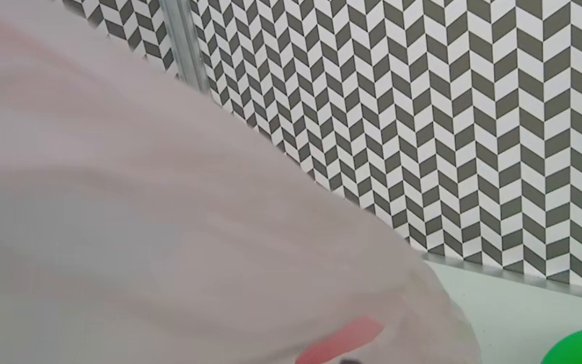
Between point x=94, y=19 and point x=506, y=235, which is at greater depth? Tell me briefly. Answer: Point x=94, y=19 sits farther back.
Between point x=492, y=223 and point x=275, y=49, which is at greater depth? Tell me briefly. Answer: Point x=275, y=49 sits farther back.
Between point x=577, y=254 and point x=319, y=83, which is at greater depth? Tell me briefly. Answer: Point x=319, y=83 sits farther back.
